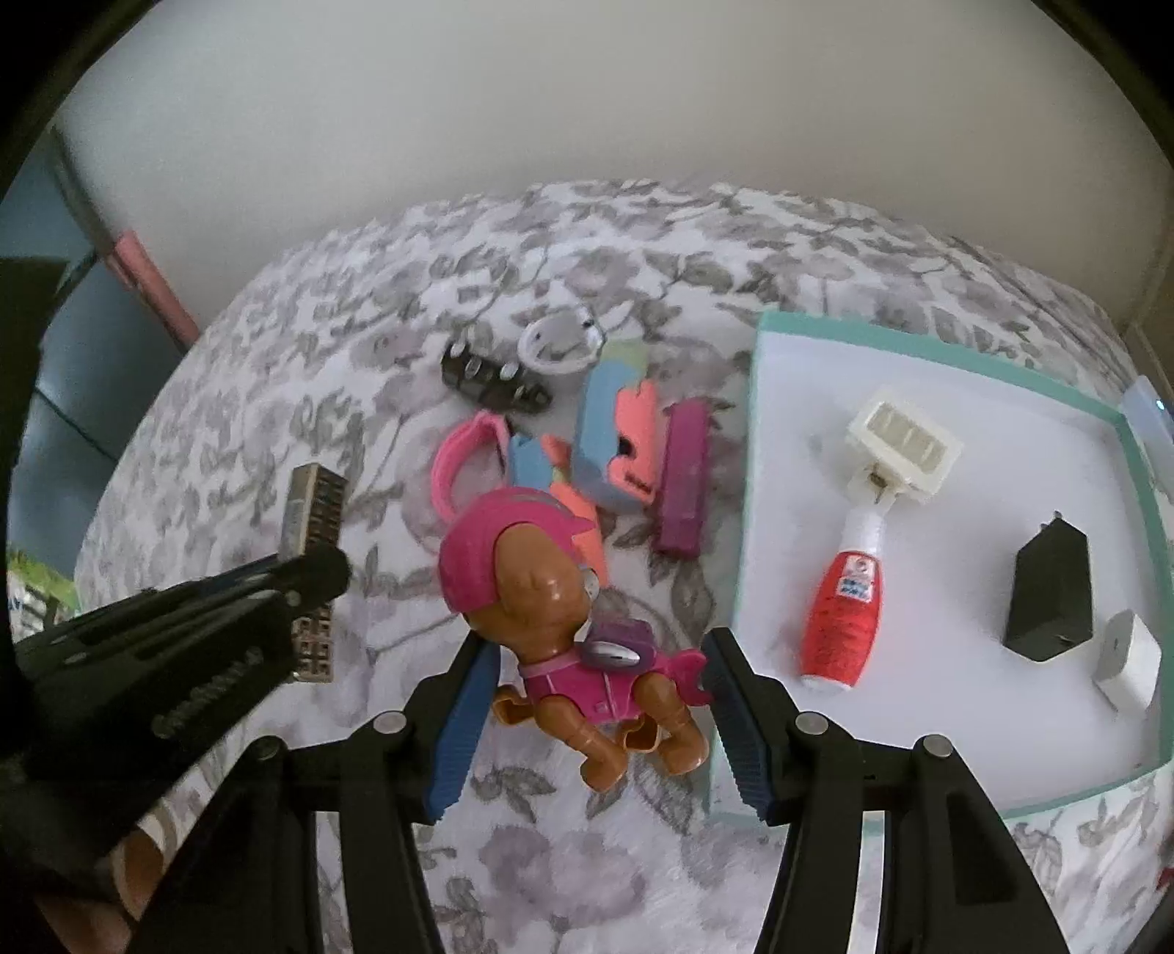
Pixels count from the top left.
Input: Select right or left: which side of the pink helmet at pixel <467, 548> is the red glue bottle at pixel <845, 614> on in the image?
a) left
b) right
Output: b)
Input: Compared to the purple comb at pixel <687, 445>, does the pink helmet at pixel <467, 548> lie to the left or the right in this wrist-camera image?
a) right
b) left
Output: b)
Input: Camera-relative depth: does the pink helmet at pixel <467, 548> move closer or farther to get to the purple comb at pixel <687, 445>?
a) farther
b) closer
Output: a)
Input: In the image, to move the red glue bottle at pixel <845, 614> to the purple comb at pixel <687, 445>, is the direction down or up?
a) down
b) up
Output: b)
Input: The pink helmet at pixel <467, 548> stays put; to reach it, must the red glue bottle at pixel <845, 614> move farther from the camera or closer to it?
a) closer
b) farther
Output: a)
